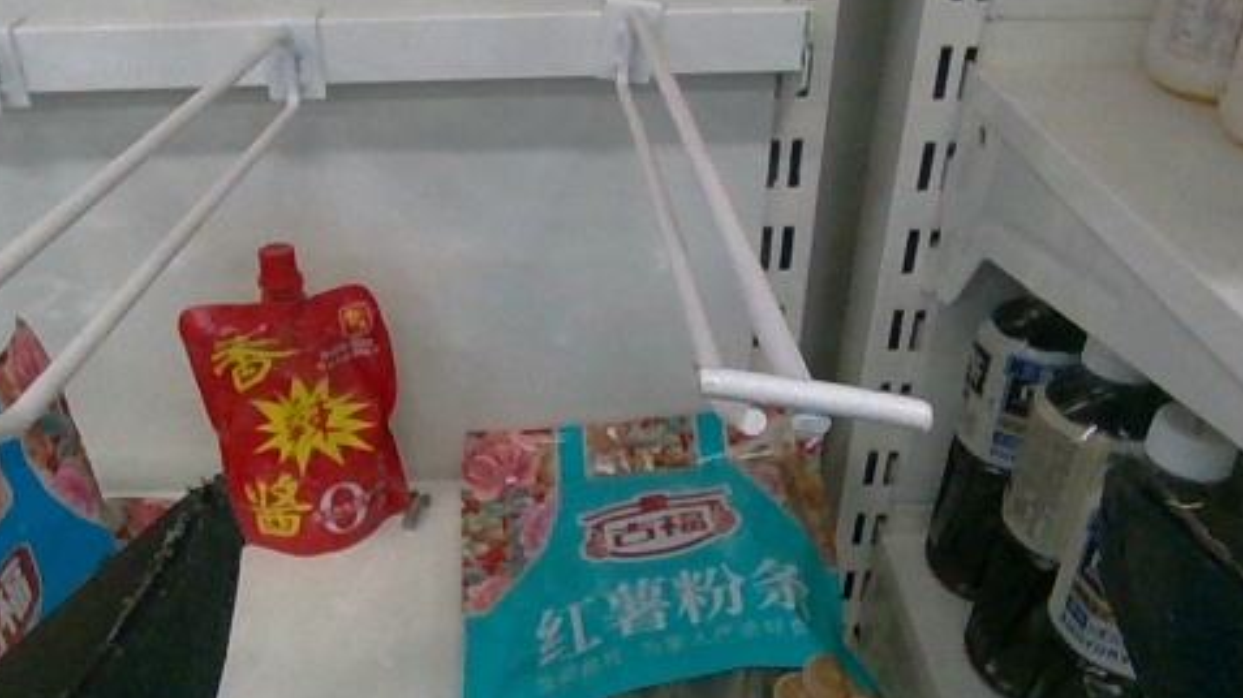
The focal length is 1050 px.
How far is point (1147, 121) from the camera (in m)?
0.439
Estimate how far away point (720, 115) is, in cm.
51.6
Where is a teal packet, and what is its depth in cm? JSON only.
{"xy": [663, 673], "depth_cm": 43.5}
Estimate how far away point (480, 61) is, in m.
0.462
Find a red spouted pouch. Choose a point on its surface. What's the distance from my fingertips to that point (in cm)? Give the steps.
Where the fingertips would meet: pixel (658, 530), depth ≈ 10.0 cm
Red spouted pouch: pixel (293, 371), depth ≈ 52.2 cm
Forward = object depth - fingertip depth = 52.2 - 10.0 = 42.2 cm
Right of the fingertips ≈ -14.5 cm
Down from the fingertips ≈ 1.6 cm
Distance = √(forward² + right² + down²) = √(42.2² + (-14.5)² + 1.6²) = 44.7 cm
